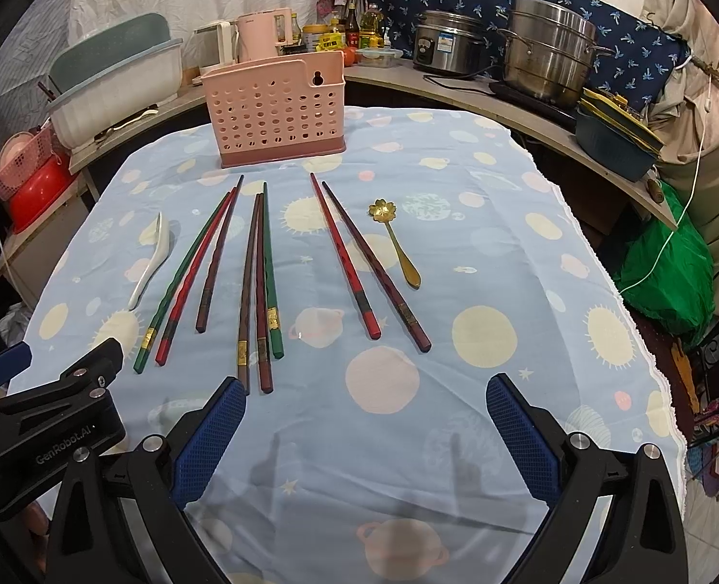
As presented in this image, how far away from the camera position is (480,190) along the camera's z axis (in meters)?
0.33

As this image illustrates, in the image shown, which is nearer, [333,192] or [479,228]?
[479,228]

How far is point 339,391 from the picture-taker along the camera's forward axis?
7.35 inches

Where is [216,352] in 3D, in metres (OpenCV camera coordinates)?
(-0.109, 0.045, 0.205)

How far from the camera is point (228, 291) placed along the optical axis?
0.24 meters

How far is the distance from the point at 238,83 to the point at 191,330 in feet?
0.99

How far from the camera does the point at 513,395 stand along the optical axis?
0.09 m

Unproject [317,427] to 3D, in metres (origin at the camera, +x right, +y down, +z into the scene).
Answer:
(-0.026, 0.083, 0.171)

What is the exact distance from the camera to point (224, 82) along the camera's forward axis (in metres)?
0.28

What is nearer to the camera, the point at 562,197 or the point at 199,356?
the point at 199,356

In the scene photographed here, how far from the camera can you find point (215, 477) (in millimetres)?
145

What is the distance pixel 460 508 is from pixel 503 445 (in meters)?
0.05

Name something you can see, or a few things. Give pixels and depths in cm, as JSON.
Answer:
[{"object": "white spoon", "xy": [153, 263], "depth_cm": 25.9}, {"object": "table", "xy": [453, 406], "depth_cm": 17.4}, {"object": "gold spoon", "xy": [396, 245], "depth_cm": 27.4}]

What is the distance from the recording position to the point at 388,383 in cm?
18.9

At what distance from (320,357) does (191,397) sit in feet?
0.33

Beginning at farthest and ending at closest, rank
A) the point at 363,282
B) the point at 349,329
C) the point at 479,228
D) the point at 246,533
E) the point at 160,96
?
the point at 160,96 → the point at 479,228 → the point at 363,282 → the point at 349,329 → the point at 246,533

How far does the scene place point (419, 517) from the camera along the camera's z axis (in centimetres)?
13.2

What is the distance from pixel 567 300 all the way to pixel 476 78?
113.8 centimetres
